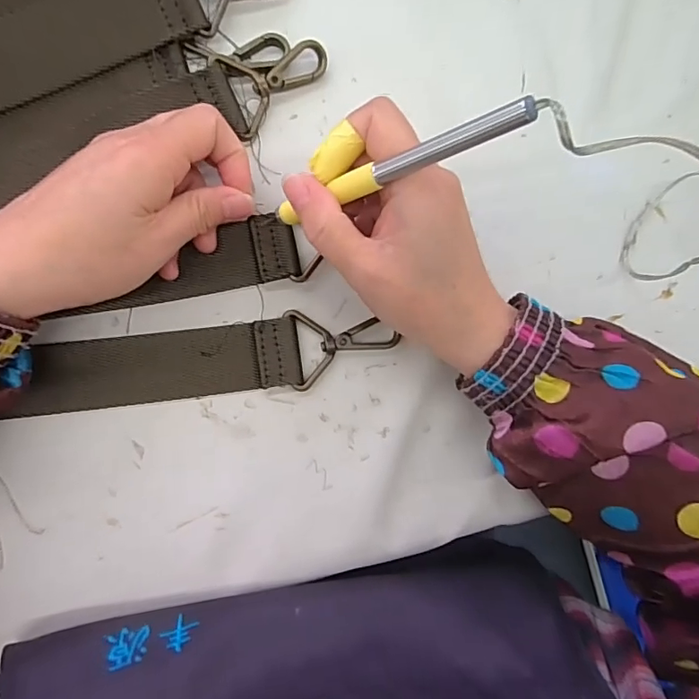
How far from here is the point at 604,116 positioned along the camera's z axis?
1.001ft

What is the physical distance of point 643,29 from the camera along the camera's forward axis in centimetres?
31.3

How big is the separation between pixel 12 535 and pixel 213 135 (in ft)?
0.703

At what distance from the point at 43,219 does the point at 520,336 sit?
20.6 cm

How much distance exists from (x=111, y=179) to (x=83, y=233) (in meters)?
0.024

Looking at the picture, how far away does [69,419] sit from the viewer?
250mm

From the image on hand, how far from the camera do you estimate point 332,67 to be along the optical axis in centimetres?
28.4

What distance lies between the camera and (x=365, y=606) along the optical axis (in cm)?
24.8

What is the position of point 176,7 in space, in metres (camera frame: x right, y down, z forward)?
(-0.089, -0.176, 0.257)

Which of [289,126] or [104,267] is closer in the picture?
[104,267]

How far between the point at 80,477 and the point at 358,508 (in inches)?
5.58

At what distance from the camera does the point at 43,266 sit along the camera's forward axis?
19.5cm

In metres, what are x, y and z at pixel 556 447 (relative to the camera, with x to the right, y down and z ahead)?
(0.091, 0.043, 0.221)

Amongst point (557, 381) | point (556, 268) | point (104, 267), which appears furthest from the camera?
point (556, 268)

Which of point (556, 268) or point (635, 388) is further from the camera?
point (556, 268)

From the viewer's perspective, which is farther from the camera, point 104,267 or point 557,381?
point 557,381

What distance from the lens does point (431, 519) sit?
271mm

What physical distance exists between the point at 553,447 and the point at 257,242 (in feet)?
0.580

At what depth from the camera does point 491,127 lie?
0.577 feet

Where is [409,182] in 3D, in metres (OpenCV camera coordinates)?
(0.025, -0.069, 0.206)

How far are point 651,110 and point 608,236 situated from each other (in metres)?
0.089

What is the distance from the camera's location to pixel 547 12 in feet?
0.990

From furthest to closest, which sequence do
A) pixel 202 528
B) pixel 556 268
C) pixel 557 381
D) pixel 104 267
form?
pixel 556 268, pixel 202 528, pixel 557 381, pixel 104 267
